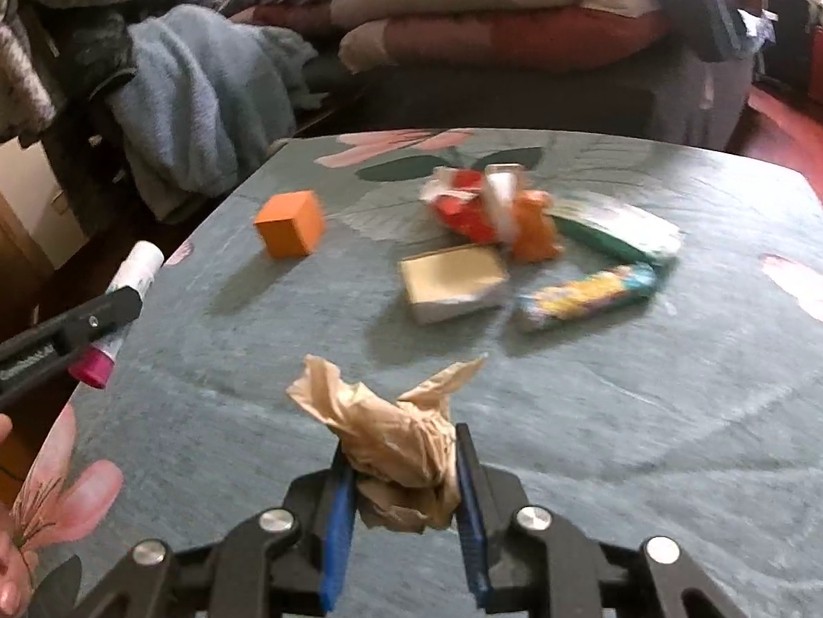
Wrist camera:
Operator: Which fits the blank to make this true, closer to or farther from: 'the crumpled brown paper ball is ___ the camera than the red-orange wrapper'?
Robot: closer to
Operator: If a cover slid in from the right edge of the image, would the red-orange wrapper be hidden after or before the green-white packet at (622,230)?
Robot: after
Operator: If the image were flipped top-to-bottom, would the orange cube at (291,224) lie to the right or left of the colourful candy tube?
Robot: left
Operator: Camera's view: is rightward or leftward the way to push the colourful candy tube so it ends up touching the orange cube at (291,224)?
Robot: leftward
Operator: Suppose scene points in front of the lens get negative z values. Which object's z is the minimum of the two, the green-white packet at (622,230) or the crumpled brown paper ball?
Robot: the green-white packet
Operator: If you rotated this photo by 180 degrees, would the crumpled brown paper ball be the lower of the two, compared with the red-orange wrapper?
Robot: no
